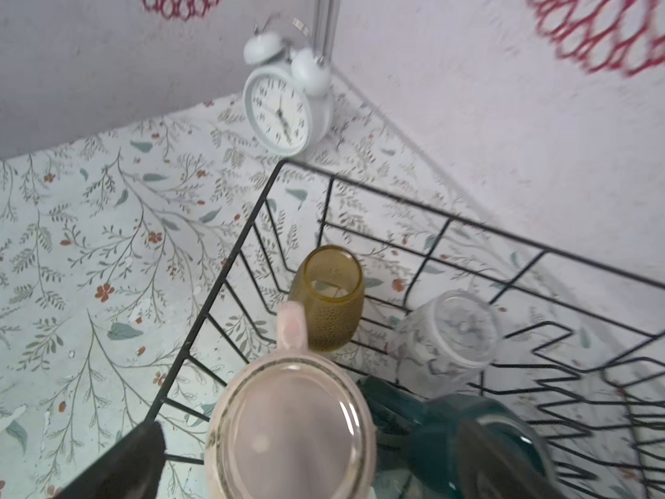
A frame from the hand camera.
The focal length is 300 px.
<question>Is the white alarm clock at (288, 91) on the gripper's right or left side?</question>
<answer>left</answer>
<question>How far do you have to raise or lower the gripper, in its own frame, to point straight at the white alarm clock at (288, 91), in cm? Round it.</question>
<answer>up 10</answer>
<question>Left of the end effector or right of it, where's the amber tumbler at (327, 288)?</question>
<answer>right</answer>
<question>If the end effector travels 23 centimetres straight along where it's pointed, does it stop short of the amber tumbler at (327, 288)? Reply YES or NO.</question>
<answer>NO</answer>
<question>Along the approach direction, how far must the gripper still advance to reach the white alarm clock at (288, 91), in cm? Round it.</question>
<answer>36</answer>
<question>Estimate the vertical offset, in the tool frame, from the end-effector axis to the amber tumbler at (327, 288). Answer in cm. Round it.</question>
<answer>down 3</answer>
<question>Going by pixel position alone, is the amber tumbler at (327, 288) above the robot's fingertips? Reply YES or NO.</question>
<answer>YES</answer>
